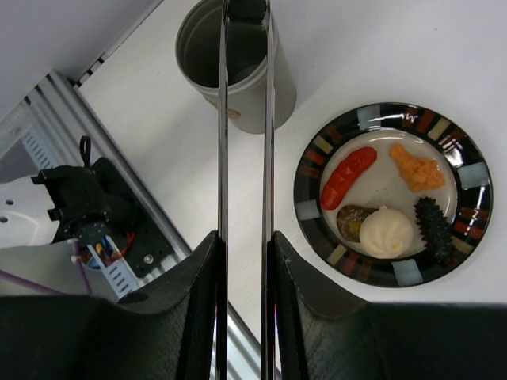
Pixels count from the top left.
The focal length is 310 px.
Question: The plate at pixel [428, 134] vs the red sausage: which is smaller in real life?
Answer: The red sausage

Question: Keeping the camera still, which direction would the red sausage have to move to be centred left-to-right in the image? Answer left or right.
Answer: Left

